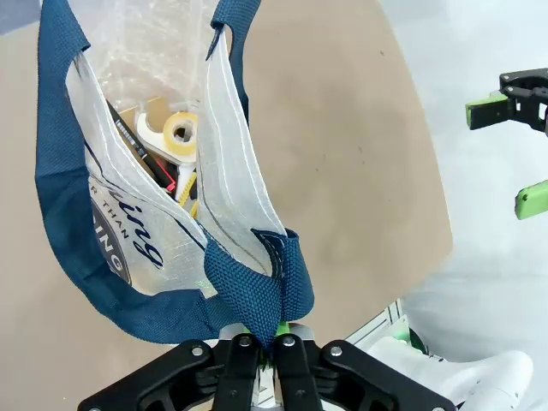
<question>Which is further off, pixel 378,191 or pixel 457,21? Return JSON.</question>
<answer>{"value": "pixel 457,21"}</answer>
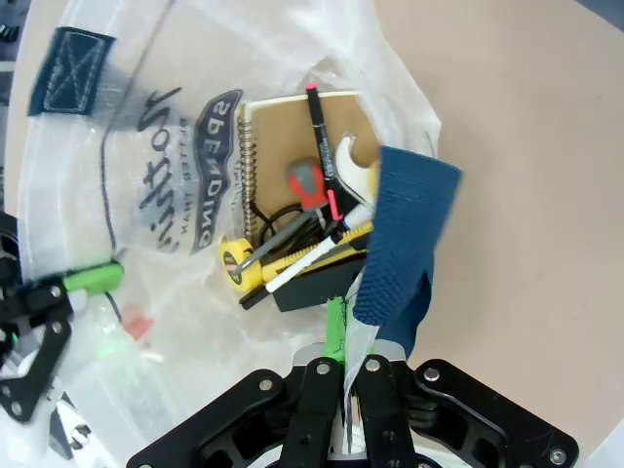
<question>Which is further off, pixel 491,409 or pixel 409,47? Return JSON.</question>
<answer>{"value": "pixel 409,47"}</answer>
